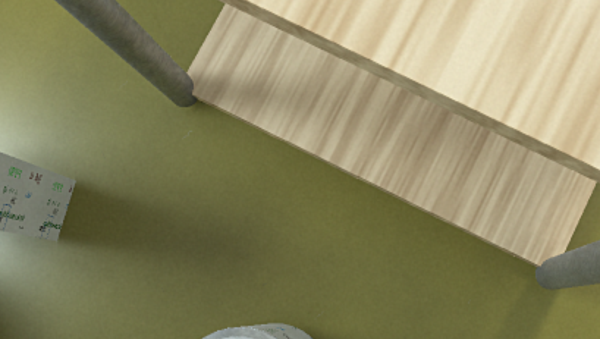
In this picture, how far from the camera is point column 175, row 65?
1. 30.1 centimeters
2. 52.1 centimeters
2. 52.1 centimeters
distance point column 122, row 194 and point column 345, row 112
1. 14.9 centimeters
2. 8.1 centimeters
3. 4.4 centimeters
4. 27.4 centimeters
1. 14.9 centimeters
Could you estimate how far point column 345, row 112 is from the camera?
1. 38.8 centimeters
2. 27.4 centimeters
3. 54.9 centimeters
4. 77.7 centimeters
3. 54.9 centimeters
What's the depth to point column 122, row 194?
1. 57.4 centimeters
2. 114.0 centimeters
1. 57.4 centimeters
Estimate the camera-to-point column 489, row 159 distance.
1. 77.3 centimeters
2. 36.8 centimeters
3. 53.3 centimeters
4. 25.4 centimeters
3. 53.3 centimeters
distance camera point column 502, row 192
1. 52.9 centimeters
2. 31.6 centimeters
1. 52.9 centimeters
